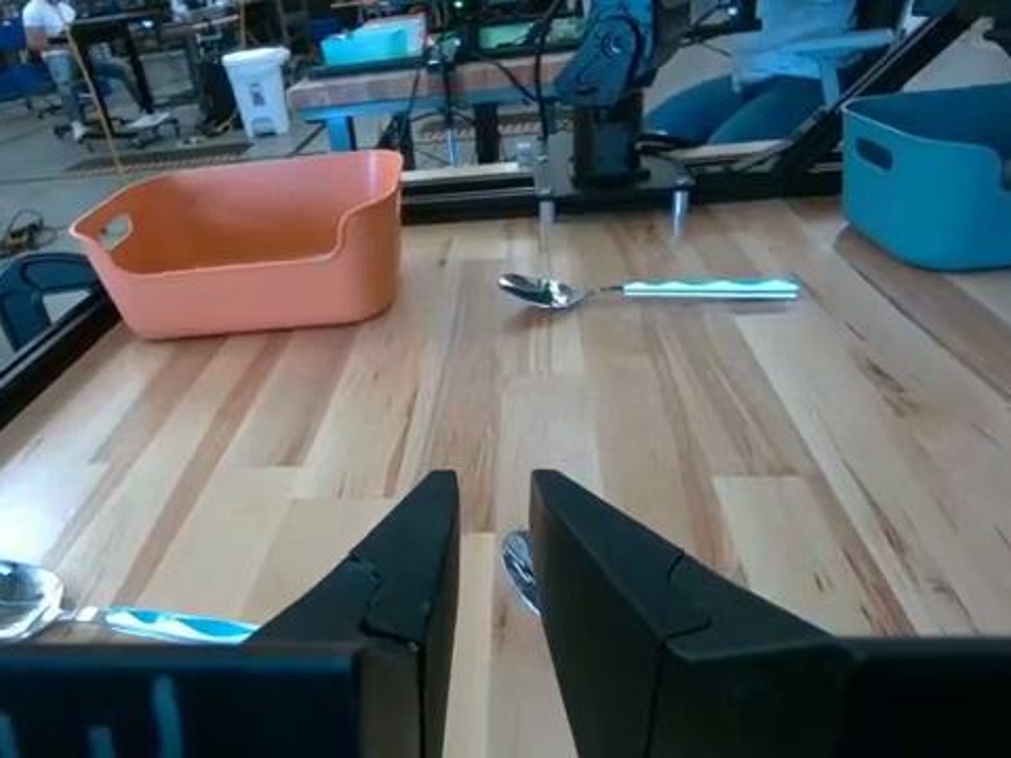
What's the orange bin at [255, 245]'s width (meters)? The orange bin at [255, 245]: about 0.186 m.
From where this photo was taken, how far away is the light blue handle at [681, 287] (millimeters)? That's 415 mm.
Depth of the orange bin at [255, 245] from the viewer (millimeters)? Roughly 533 mm.
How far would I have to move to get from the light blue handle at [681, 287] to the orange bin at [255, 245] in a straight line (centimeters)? Somewhere around 31.7 cm.
